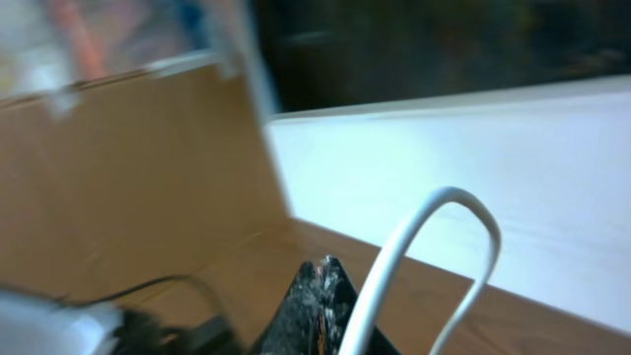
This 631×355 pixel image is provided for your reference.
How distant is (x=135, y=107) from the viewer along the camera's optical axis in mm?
834

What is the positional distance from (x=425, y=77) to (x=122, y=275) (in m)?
0.929

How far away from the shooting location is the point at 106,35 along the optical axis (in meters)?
0.796

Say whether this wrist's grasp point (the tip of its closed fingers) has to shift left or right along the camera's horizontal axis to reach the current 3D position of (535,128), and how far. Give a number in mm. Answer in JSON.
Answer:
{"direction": "right", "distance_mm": 344}

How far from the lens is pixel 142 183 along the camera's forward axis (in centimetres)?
86.9

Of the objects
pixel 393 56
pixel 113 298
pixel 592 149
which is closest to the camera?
pixel 592 149

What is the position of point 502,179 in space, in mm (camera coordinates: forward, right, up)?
(552, 329, -7)

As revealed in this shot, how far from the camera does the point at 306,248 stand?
95.7 cm

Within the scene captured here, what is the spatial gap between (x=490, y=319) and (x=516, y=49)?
1.572 ft

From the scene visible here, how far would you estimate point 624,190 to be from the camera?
0.434 m

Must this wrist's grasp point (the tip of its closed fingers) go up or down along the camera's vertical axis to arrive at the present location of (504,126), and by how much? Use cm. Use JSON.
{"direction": "up", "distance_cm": 11.6}

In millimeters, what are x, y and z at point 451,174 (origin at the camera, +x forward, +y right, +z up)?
(621, 269, 4)

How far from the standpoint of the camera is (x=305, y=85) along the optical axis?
0.975 meters

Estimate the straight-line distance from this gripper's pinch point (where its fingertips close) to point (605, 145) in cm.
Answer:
52.9

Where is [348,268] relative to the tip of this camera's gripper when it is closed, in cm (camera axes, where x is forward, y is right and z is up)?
(71.5, 9.1, -20.0)

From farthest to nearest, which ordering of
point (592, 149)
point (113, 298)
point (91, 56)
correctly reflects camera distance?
point (113, 298), point (91, 56), point (592, 149)

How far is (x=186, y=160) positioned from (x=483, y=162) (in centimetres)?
76.0

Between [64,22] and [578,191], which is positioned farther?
[64,22]

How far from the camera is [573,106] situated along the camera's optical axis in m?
0.443

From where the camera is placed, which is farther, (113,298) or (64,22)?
(113,298)

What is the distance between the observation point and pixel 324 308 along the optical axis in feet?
0.224

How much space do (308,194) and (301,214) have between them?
0.110 metres

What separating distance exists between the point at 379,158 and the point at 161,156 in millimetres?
593

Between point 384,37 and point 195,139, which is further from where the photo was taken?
point 195,139

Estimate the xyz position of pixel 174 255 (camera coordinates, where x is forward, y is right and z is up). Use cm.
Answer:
(94.7, -41.2, -23.7)

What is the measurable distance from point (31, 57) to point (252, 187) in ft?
2.093

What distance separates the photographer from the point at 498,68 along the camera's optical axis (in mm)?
584
